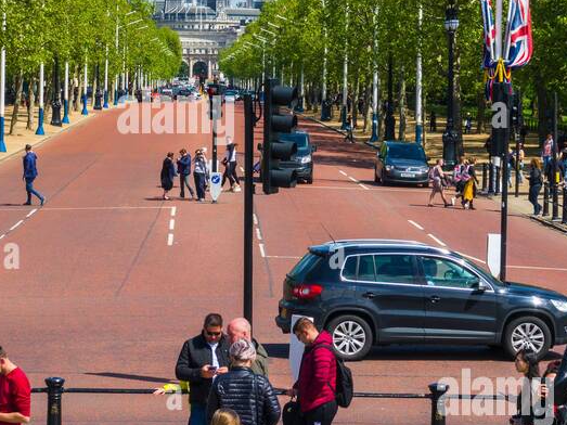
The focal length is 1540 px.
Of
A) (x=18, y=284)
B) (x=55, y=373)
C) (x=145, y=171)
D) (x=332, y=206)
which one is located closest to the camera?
(x=55, y=373)

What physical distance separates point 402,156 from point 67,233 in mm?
22395

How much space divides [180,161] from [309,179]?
8091 millimetres

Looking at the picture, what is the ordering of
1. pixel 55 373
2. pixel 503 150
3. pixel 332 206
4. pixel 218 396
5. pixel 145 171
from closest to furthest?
pixel 218 396
pixel 55 373
pixel 503 150
pixel 332 206
pixel 145 171

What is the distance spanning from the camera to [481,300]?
20.4 metres

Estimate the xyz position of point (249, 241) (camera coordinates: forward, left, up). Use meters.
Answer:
(17.25, 0.38, -0.32)

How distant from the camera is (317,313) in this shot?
65.9 ft

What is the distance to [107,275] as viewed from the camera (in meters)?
28.0

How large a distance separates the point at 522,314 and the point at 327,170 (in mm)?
41990

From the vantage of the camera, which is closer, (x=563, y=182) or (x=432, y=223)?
(x=432, y=223)

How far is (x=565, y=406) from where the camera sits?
8.74 meters

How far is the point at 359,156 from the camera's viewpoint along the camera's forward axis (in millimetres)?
73634

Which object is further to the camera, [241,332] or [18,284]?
[18,284]

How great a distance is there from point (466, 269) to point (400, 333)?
4.17 feet

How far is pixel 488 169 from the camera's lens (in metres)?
54.1

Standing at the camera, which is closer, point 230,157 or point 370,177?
point 230,157

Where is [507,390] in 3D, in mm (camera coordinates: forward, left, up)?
(17851, -2544, -2026)

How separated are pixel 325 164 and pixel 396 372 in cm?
4722

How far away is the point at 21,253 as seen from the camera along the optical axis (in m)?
31.5

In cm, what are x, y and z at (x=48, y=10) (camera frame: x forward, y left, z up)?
(7777, 1197, 1030)

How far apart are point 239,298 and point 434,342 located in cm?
529

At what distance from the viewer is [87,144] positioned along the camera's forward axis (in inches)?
3105

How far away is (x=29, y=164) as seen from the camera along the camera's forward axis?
140 feet
